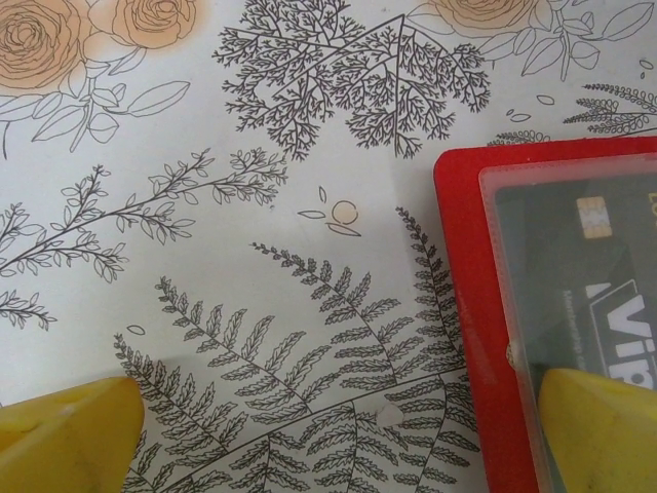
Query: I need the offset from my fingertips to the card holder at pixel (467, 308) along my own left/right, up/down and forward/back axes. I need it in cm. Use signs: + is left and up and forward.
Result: -3.2, 1.5, 1.4
